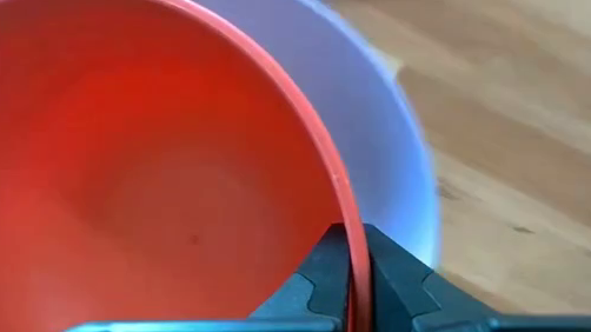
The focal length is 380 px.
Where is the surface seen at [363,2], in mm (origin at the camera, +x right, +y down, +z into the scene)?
(36, -85, 199)

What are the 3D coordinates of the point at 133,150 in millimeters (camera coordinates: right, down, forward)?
(-57, -6, 137)

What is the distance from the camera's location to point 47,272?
14.0 cm

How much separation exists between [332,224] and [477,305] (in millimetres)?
48

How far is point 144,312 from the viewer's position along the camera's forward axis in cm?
13.8

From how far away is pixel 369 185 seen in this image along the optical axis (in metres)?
0.188

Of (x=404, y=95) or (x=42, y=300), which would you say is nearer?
(x=42, y=300)

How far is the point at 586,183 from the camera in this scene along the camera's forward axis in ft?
0.621

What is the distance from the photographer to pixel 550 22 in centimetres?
18.5

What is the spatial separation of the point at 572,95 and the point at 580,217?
6.4 centimetres

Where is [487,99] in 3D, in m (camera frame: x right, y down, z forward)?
(0.101, -0.035, 0.194)

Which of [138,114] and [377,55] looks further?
[377,55]

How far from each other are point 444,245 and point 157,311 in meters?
0.148

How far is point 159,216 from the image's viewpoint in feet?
0.458

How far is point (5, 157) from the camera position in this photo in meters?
0.133

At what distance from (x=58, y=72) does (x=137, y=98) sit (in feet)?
0.076

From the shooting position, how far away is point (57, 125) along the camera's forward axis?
0.435 ft

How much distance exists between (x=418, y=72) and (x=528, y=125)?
0.063 m

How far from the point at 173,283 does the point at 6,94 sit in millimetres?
80

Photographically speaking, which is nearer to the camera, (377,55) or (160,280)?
(160,280)

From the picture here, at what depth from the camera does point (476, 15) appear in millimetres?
191
